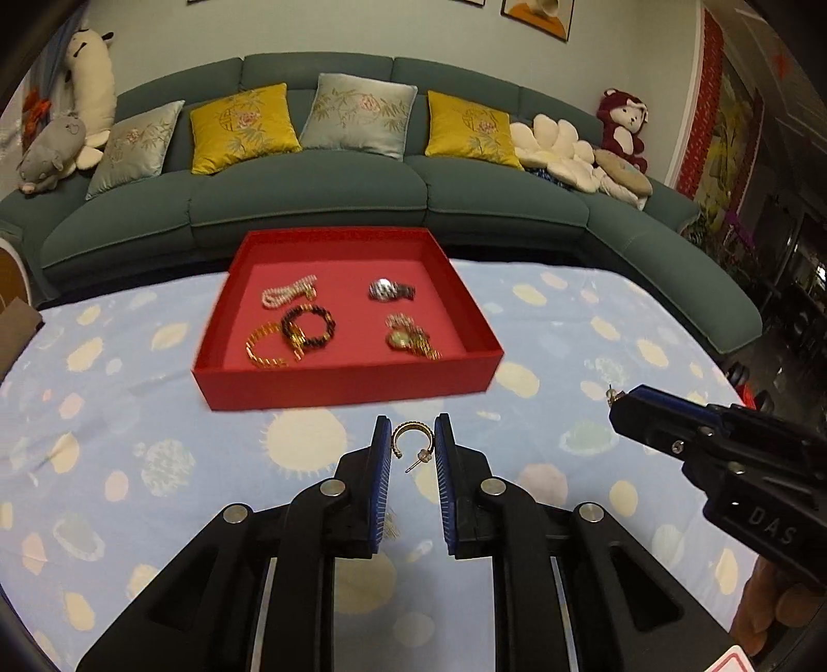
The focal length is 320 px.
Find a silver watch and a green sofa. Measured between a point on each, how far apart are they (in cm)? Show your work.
Silver watch: pixel (392, 291), depth ≈ 35.6 cm
Green sofa: pixel (310, 196), depth ≈ 77.0 cm
Offset in the image plane ≈ 43.2 cm
Depth offset = 77.0 - 35.6 = 41.4 cm
Straight-line distance = √(offset in the image plane² + depth offset²) = √(43.2² + 41.4²) = 59.8 cm
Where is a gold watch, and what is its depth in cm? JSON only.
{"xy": [411, 341], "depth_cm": 30.3}
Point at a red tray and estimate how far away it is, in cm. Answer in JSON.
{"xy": [352, 385], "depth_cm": 23.2}
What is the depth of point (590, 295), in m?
0.45
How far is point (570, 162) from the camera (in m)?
1.26
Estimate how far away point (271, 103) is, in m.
0.89
